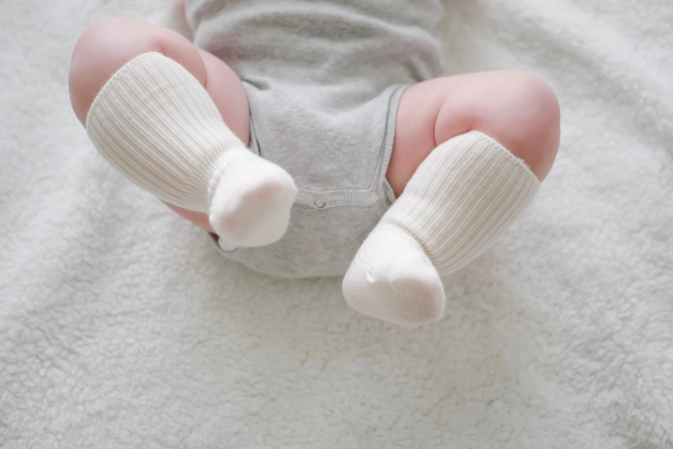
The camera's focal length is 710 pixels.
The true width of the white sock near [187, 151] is 5.6 centimetres.
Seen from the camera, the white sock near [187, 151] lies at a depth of 37.8 centimetres.
